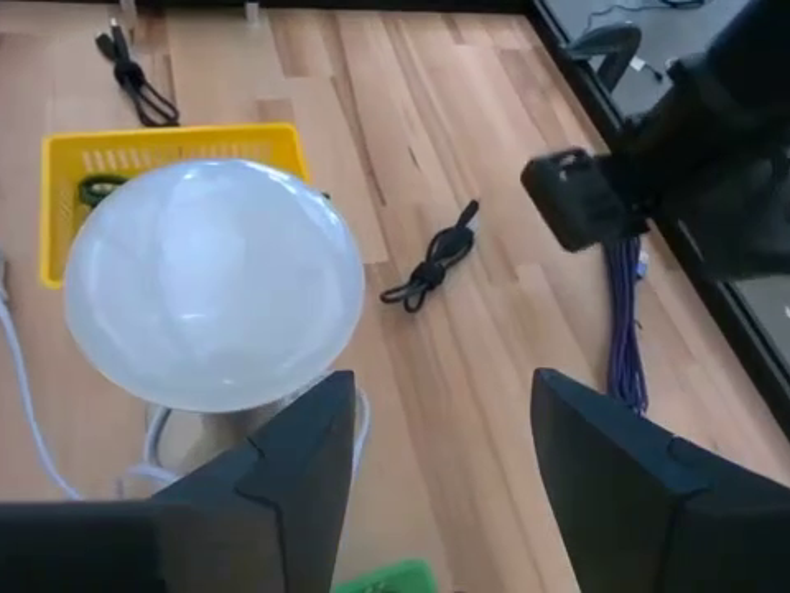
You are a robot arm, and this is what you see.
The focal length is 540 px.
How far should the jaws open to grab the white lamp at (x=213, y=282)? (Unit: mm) Approximately 90 millimetres.
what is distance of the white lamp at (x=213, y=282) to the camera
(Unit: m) Looks like 0.165 metres.
